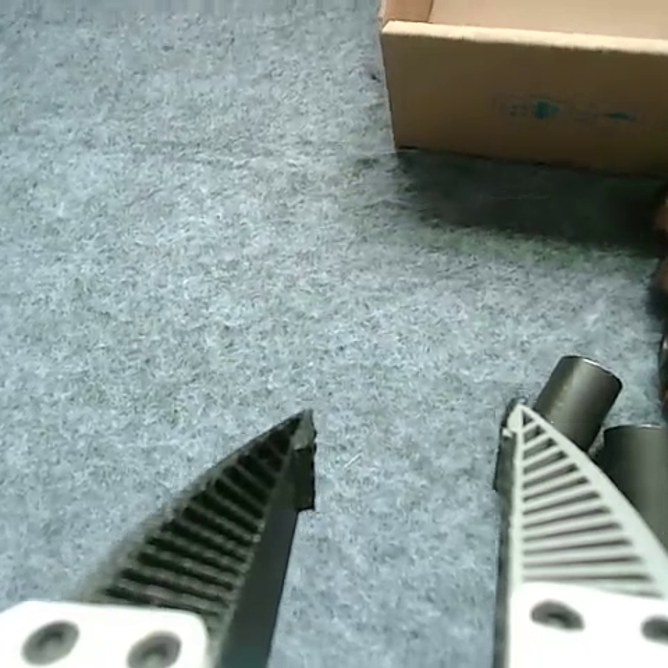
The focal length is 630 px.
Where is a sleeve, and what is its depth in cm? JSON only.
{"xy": [576, 397], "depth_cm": 16.2}
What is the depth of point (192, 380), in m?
0.20
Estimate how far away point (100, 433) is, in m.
0.20
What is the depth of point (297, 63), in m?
0.23
